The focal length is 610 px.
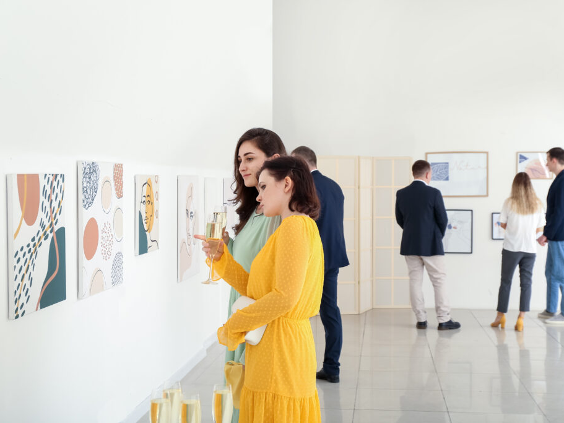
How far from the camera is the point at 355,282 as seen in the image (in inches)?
286

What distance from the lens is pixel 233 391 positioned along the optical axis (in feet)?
7.45

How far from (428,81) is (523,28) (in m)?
1.32

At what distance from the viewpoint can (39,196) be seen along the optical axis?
257 centimetres

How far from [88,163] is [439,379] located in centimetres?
323

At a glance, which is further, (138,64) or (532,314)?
(532,314)

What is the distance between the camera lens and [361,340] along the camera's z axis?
6078 mm

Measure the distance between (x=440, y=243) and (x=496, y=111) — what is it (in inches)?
86.0

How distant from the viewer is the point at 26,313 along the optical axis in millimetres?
2479

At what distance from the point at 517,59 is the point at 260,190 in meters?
6.38

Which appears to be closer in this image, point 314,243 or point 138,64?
point 314,243

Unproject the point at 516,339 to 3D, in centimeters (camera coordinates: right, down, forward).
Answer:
(236, 128, 607)

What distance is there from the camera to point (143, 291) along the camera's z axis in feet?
13.0

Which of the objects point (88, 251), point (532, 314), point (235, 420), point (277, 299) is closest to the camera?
point (277, 299)

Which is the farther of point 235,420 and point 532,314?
point 532,314

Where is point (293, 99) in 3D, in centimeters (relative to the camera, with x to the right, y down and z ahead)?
(14, -143, 777)

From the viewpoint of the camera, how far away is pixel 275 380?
2122 mm

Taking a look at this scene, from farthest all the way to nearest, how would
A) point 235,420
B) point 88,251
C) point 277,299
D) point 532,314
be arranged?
point 532,314, point 88,251, point 235,420, point 277,299

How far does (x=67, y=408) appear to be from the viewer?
2.88 metres

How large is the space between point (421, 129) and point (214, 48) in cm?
362

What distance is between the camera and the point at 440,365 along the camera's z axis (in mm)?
5168

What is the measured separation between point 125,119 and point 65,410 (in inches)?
59.9

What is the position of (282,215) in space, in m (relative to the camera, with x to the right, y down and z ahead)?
(0.00, 0.02, 2.17)
